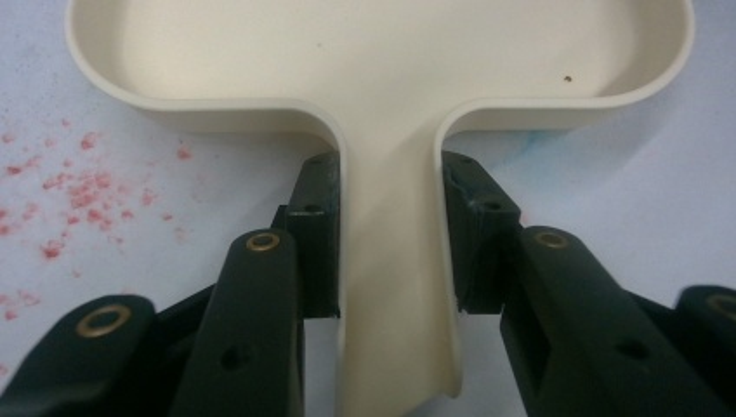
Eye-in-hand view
- Would pixel column 660, row 377 be more than 2 cm from the camera in this shot?
- Yes
- Which is farther out, pixel column 440, row 158 or pixel column 176, row 132?
- Pixel column 176, row 132
- Quick one: depth of pixel column 59, row 287?
- 11.7 cm
- If you stretched a string from pixel column 176, row 132 straight to pixel column 440, row 158, how long would it be?
- 8.9 cm
- Estimate the extra distance from the camera to pixel column 630, row 160 compared with pixel column 205, row 381.
- 8.4 cm
- From pixel column 125, row 178, how far is pixel column 59, row 287?
- 3.9 cm
- pixel column 125, row 178 further than 20 cm from cam
- No
